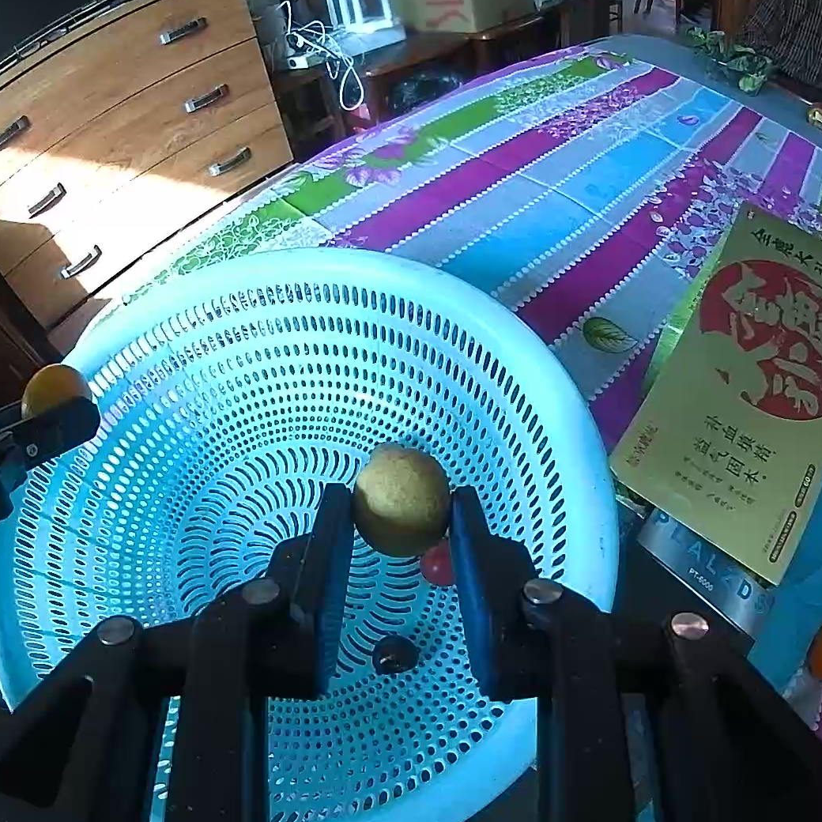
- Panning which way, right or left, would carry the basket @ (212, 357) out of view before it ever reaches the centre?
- right
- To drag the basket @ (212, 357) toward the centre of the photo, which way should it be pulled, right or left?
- right
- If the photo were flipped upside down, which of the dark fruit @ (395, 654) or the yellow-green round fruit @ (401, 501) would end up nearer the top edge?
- the dark fruit
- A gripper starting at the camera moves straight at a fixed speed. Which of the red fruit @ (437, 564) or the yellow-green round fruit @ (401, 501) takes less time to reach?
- the yellow-green round fruit
